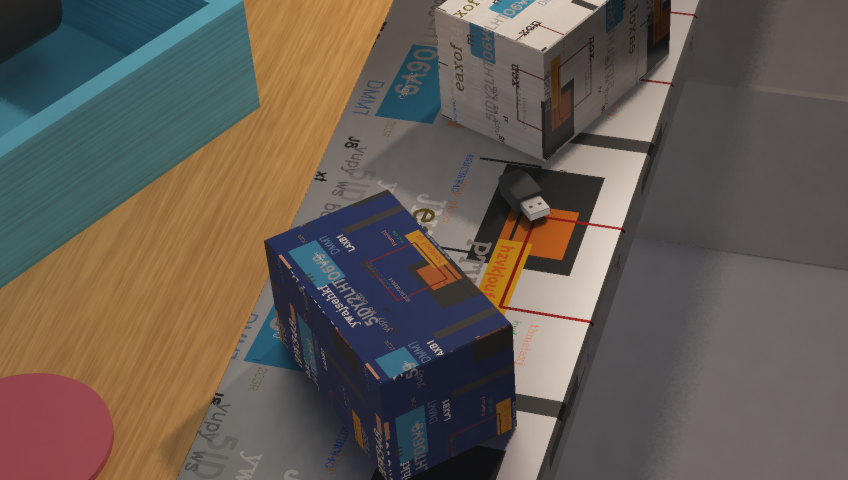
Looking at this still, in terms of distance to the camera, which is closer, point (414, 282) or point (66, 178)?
point (414, 282)

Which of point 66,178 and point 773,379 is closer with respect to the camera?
point 66,178

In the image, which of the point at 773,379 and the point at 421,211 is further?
the point at 773,379

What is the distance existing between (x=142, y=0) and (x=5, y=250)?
0.19 metres

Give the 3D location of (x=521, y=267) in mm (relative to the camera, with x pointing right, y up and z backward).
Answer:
(51, -14, -904)

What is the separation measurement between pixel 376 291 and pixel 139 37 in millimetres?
325

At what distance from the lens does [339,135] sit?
1.00 m

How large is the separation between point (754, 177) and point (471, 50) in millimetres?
1121

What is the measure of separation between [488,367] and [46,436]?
8.56 inches

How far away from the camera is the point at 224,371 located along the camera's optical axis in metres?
0.86

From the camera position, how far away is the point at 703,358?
197.4 centimetres

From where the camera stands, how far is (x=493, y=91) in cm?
96.3

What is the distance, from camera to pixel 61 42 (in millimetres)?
1083

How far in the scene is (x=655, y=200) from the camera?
6.840 feet

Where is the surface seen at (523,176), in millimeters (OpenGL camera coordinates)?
(54, 35, -944)

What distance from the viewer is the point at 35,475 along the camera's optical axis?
2.656ft

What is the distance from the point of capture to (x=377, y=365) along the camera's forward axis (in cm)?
76.1

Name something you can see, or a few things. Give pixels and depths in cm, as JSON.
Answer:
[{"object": "USB stick", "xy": [523, 194], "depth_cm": 93.3}]
